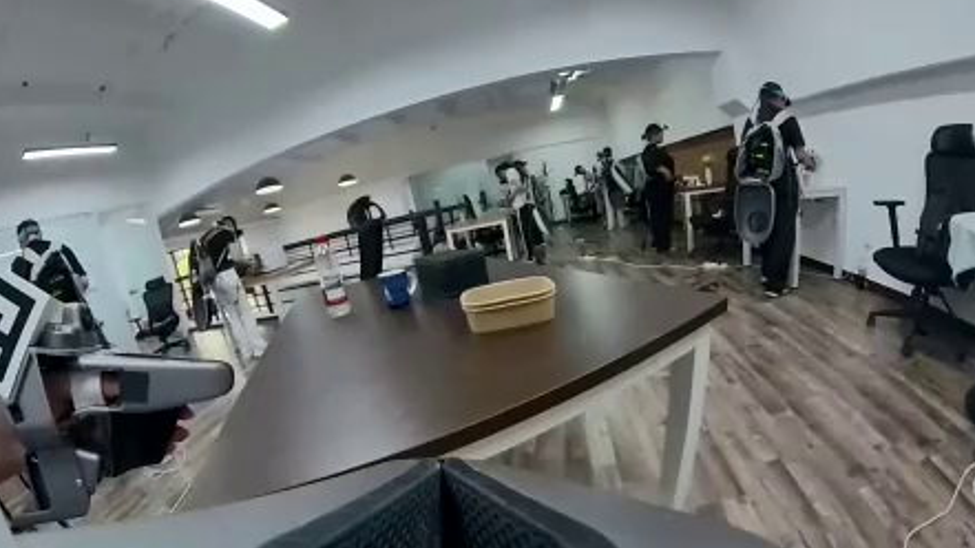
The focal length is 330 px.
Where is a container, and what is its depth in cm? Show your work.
Position in the image: (511, 303)
Edge pixels: (465, 313), (553, 295)
Span in pixels = √((553 − 465)² + (313 − 295)²) = 90 px
Physical span ≈ 15.9 cm
Distance from the camera = focal length × physical span / span in pixels = 330 × 15.9 / 90 = 58.3 cm
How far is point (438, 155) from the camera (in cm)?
545.4
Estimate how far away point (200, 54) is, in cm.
292.2
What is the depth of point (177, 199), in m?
4.155
